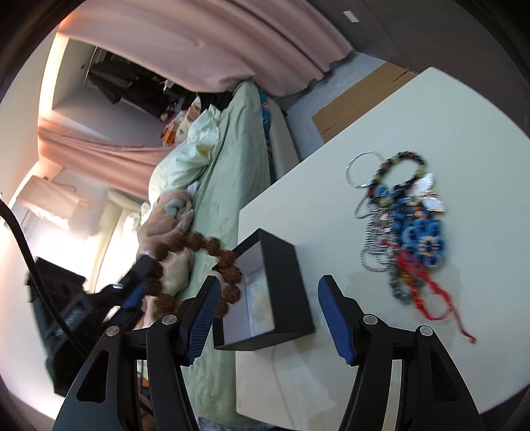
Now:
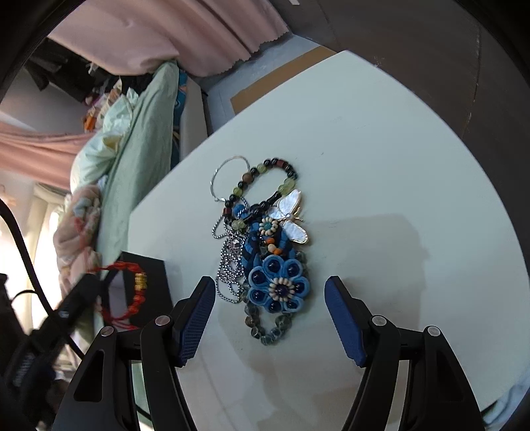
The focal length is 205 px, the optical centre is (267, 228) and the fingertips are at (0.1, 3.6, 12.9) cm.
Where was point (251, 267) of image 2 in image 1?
[403, 229]
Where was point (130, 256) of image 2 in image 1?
[266, 235]
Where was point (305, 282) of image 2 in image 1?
[444, 242]
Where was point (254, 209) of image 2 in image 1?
[399, 187]
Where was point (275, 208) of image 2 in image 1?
[415, 187]
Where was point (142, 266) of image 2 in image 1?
[276, 245]
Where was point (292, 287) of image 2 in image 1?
[435, 244]
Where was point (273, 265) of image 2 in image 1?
[421, 226]
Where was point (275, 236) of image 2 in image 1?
[420, 206]
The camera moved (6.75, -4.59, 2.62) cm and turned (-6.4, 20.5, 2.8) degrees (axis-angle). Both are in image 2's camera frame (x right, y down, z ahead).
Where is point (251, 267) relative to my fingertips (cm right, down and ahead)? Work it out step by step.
Match in image 1: (403, 229)
Lens distortion: too large to triangulate
Depth ≈ 13.9 cm
Right of the camera = (x - centre x) · depth / focal length = (251 - 267) · 13.9 / 205 = -1.1 cm
Down from the camera = (y - centre y) · depth / focal length = (267 - 228) · 13.9 / 205 = 2.6 cm
From the fingertips = (right, down, depth) - fingertips = (-1.1, 2.6, 13.9) - (0.1, 3.6, 12.9) = (-1.2, -1.0, 1.0) cm
Would closing now pinch that exact spot? maybe
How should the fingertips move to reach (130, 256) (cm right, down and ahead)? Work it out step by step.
Match in image 1: (266, 235)
Lens distortion: too large to triangulate
Depth ≈ 18.2 cm
Right of the camera ≈ -14.7 cm
Down from the camera ≈ 3.1 cm
From the fingertips = (right, down, depth) - fingertips = (-14.7, 3.1, 18.2) - (0.1, 3.6, 12.9) = (-14.8, -0.5, 5.3) cm
Would closing now pinch that exact spot? no
